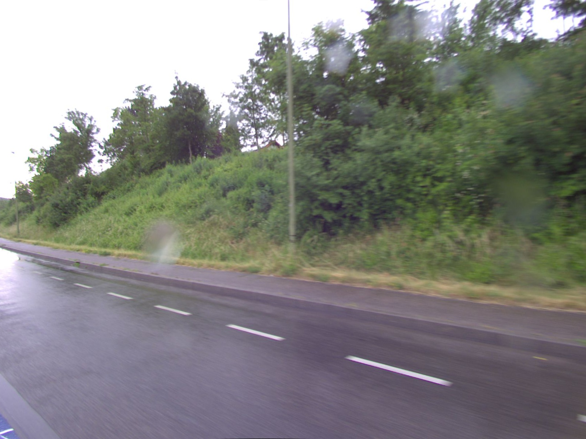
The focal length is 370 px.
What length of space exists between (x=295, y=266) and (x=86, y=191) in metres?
27.7

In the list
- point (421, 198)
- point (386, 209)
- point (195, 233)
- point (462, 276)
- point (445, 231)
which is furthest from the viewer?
point (195, 233)

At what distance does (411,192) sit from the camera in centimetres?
972

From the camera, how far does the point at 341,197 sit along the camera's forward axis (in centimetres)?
1025

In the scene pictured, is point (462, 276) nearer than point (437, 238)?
Yes

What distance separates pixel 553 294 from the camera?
625cm

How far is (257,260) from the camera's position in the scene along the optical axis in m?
11.0

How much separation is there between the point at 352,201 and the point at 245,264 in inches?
140

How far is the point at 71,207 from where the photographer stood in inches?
1112

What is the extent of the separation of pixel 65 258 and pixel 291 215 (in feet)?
32.6

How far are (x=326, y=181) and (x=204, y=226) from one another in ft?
22.0

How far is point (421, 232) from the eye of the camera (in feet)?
29.3

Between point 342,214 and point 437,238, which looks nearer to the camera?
point 437,238

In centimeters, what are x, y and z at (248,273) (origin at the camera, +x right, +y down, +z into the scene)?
(-117, 137, 942)

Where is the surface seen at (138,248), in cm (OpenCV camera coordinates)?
(-687, 124, 1573)

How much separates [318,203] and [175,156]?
2530 cm

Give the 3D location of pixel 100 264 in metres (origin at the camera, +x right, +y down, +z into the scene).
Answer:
(-6.36, 1.46, 11.65)

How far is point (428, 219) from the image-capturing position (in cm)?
907

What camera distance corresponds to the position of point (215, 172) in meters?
20.1

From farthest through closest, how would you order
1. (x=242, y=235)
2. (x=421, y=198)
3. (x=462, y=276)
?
1. (x=242, y=235)
2. (x=421, y=198)
3. (x=462, y=276)

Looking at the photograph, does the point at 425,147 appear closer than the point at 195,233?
Yes

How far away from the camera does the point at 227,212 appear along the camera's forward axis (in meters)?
15.4

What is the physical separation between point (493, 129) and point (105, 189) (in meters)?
28.9
